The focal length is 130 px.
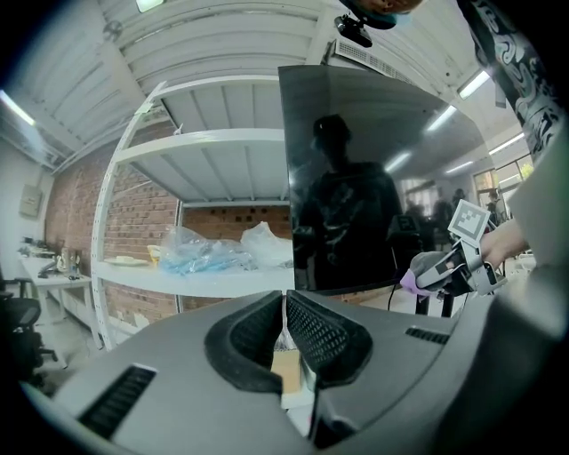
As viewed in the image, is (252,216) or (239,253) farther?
(252,216)

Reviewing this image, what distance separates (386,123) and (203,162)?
25.85 inches

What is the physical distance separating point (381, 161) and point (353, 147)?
0.08 metres

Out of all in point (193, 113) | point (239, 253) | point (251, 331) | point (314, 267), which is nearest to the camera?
point (251, 331)

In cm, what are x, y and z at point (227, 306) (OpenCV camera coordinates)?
(-3.7, 5.3, 7.5)

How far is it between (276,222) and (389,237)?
854 millimetres

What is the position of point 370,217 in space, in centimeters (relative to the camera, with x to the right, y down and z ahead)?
(17.2, -1.5, 24.2)

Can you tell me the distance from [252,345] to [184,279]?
0.959ft

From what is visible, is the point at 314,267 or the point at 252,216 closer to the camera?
the point at 314,267

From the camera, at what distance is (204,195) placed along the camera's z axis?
2.587 ft

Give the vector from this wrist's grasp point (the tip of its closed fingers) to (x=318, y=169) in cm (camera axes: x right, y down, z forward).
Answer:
(6.5, -17.2, 16.0)

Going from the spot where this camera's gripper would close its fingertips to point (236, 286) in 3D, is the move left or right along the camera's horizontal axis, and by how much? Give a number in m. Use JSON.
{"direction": "left", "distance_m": 0.117}

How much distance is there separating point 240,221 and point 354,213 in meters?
0.88

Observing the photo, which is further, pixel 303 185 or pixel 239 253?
pixel 239 253

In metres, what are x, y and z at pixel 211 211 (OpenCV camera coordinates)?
(-0.572, -0.105, 0.960)

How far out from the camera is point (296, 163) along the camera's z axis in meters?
0.27

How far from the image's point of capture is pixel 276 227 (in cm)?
103.1

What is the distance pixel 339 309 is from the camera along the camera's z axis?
0.07 m

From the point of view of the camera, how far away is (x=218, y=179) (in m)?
0.61

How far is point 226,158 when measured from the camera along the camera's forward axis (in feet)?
1.55

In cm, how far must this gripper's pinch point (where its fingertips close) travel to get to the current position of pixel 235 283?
21.9

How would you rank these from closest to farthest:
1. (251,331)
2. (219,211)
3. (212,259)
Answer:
(251,331) < (212,259) < (219,211)

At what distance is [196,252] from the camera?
0.31 m

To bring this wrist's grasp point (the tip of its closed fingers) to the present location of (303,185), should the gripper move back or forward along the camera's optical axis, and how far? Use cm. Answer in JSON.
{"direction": "forward", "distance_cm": 15.8}

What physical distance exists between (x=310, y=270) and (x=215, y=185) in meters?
0.68

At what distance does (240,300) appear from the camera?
0.08 m

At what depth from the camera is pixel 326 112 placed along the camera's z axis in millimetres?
283
